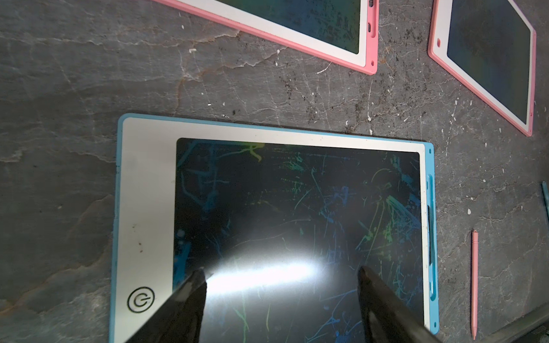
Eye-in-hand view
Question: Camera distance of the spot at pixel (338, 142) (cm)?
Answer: About 18.3 centimeters.

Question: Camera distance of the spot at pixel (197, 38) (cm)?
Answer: About 14.2 centimeters.

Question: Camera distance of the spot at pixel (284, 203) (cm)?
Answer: About 16.2 centimeters.

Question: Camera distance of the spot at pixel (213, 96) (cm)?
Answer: About 14.6 centimeters.

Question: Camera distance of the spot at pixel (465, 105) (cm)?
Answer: About 26.9 centimeters.

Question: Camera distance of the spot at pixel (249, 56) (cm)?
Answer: About 15.6 centimeters.

